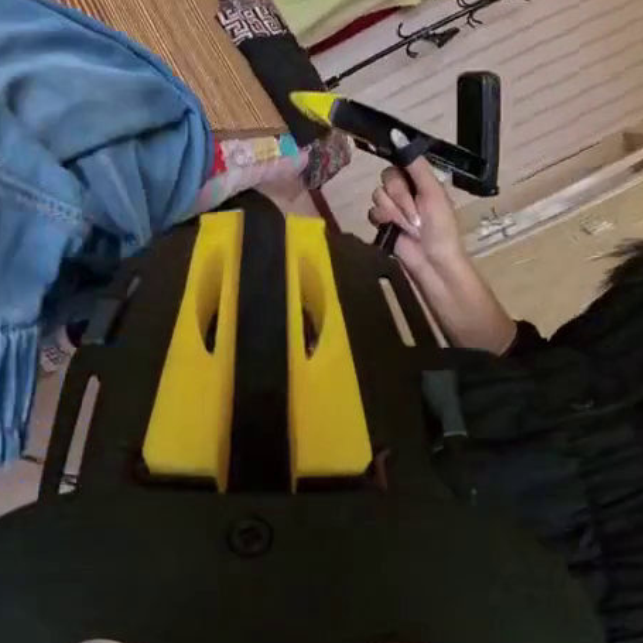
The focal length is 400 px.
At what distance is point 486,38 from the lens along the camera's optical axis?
1859mm

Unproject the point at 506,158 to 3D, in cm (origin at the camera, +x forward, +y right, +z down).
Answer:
(221.2, 119.1, -94.7)

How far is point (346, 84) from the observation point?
2.091 metres

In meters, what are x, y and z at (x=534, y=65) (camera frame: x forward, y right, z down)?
(1.897, 1.369, -1.444)

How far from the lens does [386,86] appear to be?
2.089m

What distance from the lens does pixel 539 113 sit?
2.043 meters

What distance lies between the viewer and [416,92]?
2093mm

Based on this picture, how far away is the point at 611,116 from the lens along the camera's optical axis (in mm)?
1958

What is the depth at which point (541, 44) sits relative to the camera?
1823 millimetres

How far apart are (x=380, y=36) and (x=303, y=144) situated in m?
1.665

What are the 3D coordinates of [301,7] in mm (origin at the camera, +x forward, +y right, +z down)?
(1544, -56, -1527)

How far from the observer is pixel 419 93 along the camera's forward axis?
6.880 ft

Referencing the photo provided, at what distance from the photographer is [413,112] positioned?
7.090 feet
